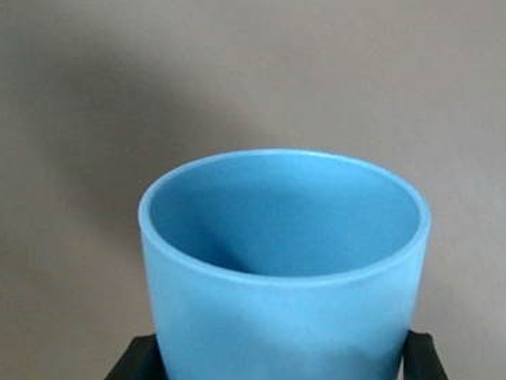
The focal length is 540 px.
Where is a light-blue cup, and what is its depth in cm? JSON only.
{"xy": [284, 254], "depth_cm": 18.7}
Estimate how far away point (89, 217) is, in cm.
33.6
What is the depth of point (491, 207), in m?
0.336
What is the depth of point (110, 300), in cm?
33.9
